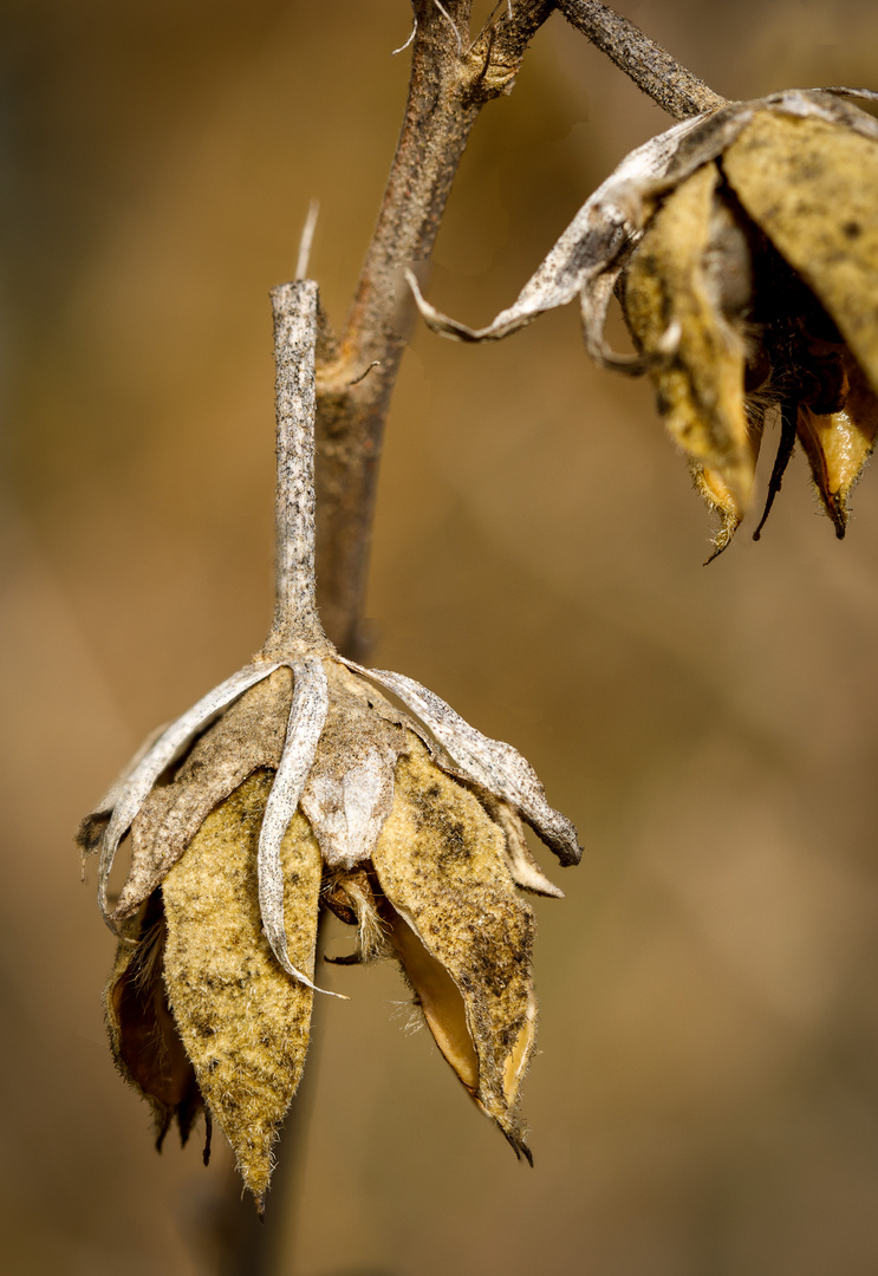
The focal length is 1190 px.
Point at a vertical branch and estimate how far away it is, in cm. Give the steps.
Location: (296, 463)
Edge pixels: (296, 285), (296, 639)
Span in pixels = 639 - 285 = 354 px
Physical span ≈ 2.2 cm
Distance from the camera = focal length * physical span / span in pixels = 1190 * 2.2 / 354 = 7.4 cm
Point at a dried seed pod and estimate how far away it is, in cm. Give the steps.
Location: (316, 842)
Edge pixels: (258, 1199), (316, 287)
Span in pixels = sqrt((316 - 258)^2 + (1199 - 287)^2) = 914 px
Physical span ≈ 5.1 cm
Distance from the camera = focal length * physical span / span in pixels = 1190 * 5.1 / 914 = 6.6 cm
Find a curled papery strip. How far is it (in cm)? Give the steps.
Location: (287, 801)
Edge pixels: (285, 970), (307, 656)
Span in pixels = sqrt((307 - 285)^2 + (970 - 656)^2) = 315 px
Physical span ≈ 1.7 cm
Distance from the camera = focal length * physical span / span in pixels = 1190 * 1.7 / 315 = 6.4 cm
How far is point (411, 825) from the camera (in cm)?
6.7
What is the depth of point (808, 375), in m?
0.07
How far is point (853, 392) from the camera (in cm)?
6.8
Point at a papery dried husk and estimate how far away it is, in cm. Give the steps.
Location: (242, 974)
Edge pixels: (239, 791), (258, 1199)
Span in pixels = sqrt((258 - 239)^2 + (1199 - 791)^2) = 408 px
Physical span ≈ 2.2 cm
Distance from the camera = focal length * physical span / span in pixels = 1190 * 2.2 / 408 = 6.4 cm
